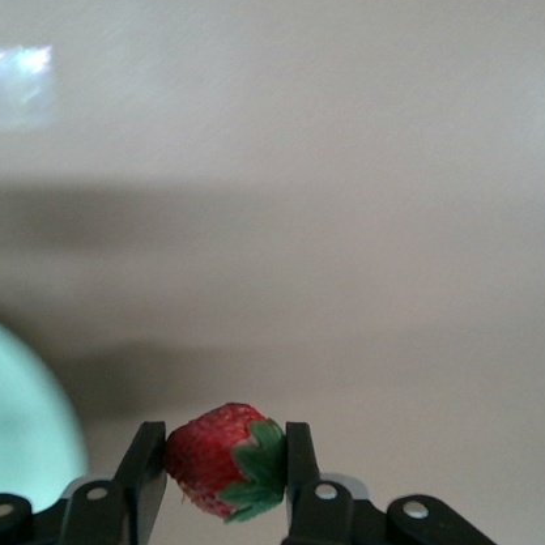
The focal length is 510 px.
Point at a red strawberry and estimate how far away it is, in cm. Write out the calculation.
Location: (222, 456)
Endpoints: (205, 413), (256, 514)
Span in pixels = √((256 - 205)² + (514 - 413)²) = 113 px
True span ≈ 3.1 cm
Distance from the camera = focal length × true span / span in pixels = 510 × 3.1 / 113 = 14.0 cm
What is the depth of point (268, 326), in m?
0.263
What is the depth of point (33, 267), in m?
0.221
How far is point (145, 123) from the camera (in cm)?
22.2
